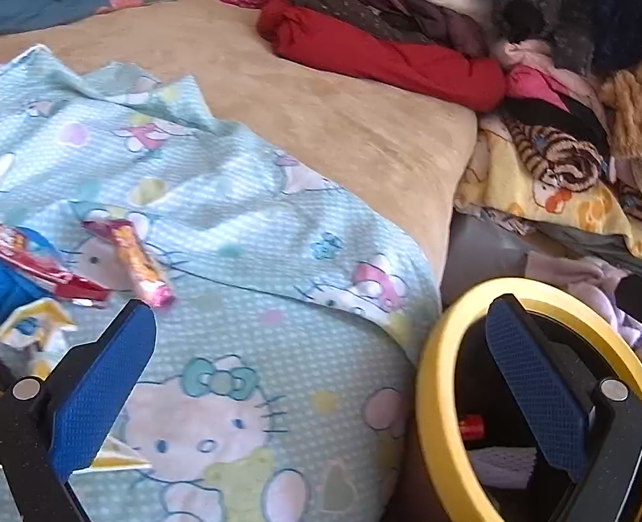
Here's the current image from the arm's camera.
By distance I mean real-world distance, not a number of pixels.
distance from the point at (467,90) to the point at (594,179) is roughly 33.7 cm
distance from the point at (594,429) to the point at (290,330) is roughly 21.9 cm
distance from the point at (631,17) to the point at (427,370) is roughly 85.0 cm
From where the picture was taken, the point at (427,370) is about 24.0 cm away.
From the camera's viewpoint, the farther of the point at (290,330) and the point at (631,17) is the point at (631,17).
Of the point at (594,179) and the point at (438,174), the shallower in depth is the point at (438,174).
